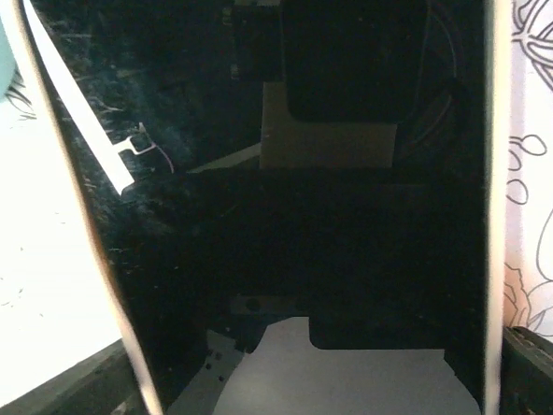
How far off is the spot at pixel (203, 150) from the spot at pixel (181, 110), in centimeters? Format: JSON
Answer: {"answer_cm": 0.8}
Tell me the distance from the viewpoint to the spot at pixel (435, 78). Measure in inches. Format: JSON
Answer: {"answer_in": 2.6}
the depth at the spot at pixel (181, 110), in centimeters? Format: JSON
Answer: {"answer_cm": 7.3}
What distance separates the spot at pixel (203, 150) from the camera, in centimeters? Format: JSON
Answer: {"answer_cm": 7.6}
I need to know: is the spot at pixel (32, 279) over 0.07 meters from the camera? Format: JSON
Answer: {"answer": true}
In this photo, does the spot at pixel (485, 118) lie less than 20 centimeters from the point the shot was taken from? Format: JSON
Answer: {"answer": true}
